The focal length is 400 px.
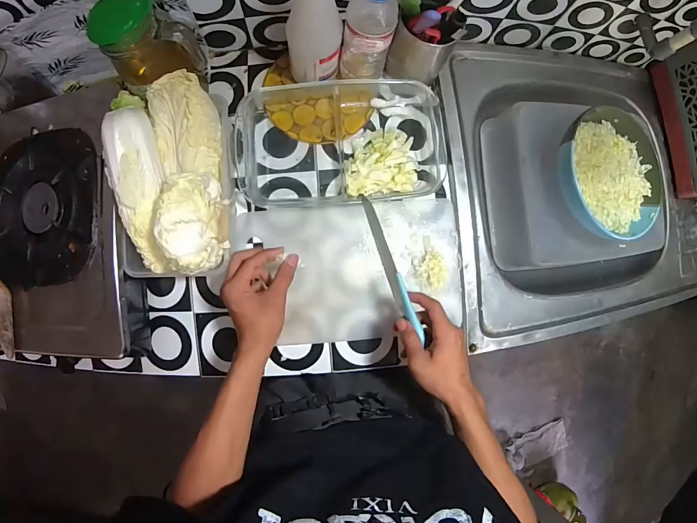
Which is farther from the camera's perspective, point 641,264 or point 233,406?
point 641,264

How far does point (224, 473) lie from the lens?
1.207 ft

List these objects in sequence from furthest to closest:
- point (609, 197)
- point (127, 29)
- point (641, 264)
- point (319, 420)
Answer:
point (641, 264), point (609, 197), point (319, 420), point (127, 29)

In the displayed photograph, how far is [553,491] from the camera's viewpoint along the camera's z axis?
50.51 inches

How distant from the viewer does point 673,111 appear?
1.835ft

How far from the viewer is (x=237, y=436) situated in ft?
1.31

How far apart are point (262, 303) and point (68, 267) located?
278 mm

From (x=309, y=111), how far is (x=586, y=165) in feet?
1.42

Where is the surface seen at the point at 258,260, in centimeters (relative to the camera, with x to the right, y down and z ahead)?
(-10.2, 0.0, 44.4)

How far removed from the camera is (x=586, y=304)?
0.59m

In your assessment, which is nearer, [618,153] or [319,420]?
[319,420]

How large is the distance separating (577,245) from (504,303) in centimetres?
16.4

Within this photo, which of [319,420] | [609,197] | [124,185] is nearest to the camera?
[124,185]

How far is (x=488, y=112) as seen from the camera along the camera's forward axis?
0.63 meters

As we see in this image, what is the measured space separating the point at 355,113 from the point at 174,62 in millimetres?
277

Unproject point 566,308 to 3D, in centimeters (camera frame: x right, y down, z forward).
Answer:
(36.5, 8.6, 58.9)

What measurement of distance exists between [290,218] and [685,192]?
78.2 cm

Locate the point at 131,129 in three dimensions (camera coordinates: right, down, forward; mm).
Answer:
(-248, -146, 383)

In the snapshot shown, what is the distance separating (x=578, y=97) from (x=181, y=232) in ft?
2.27

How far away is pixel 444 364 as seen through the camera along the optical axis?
0.43 meters

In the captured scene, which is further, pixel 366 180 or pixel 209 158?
pixel 366 180

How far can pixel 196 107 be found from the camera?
1.354ft

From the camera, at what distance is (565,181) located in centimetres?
51.1
